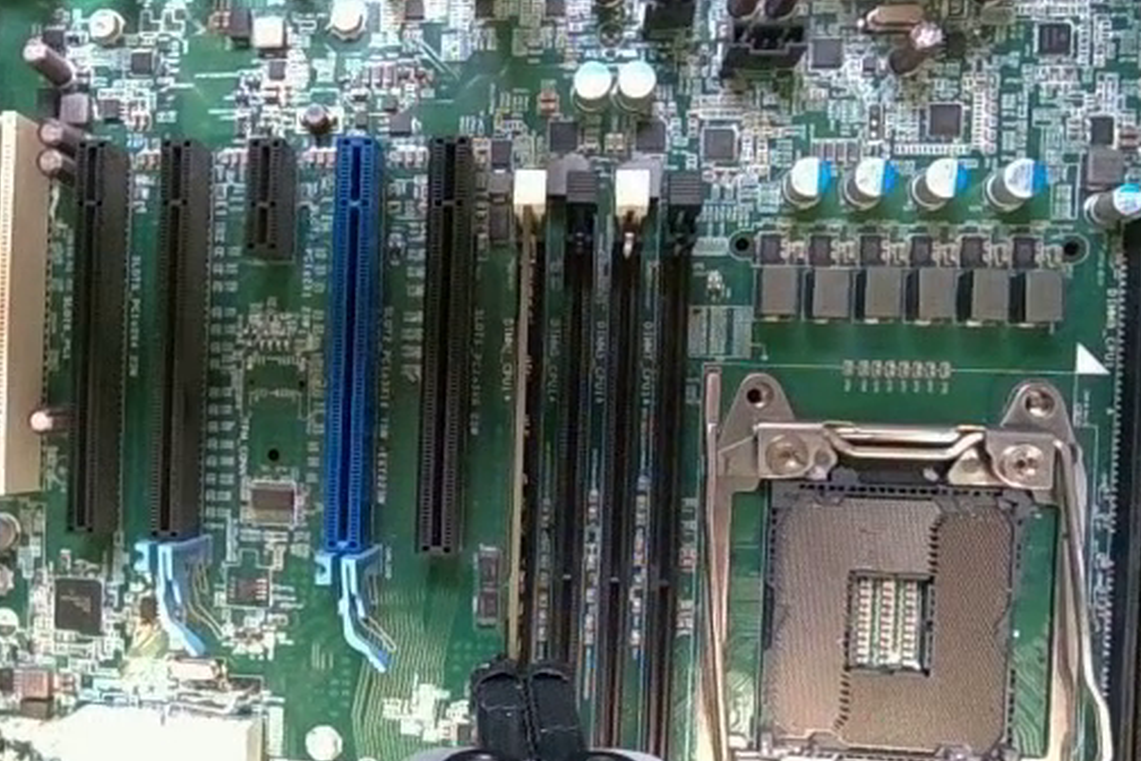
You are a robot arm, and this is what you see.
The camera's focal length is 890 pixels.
Operator: Can you estimate how wide the empty processor socket at 893,603 actually is (cm)?
Robot: About 4.9cm, judging by the image.
Operator: What depth does the camera see the ram at 524,435 at (cm)?
Robot: It's roughly 19.4cm from the lens.
Operator: Compute the depth of the empty processor socket at 893,603 in camera coordinates. Give it in cm.
Robot: 18.7cm or so.
Operator: Distance of the green motherboard at 272,390 from the lens (cm)?
Robot: I'd say 20.6cm.
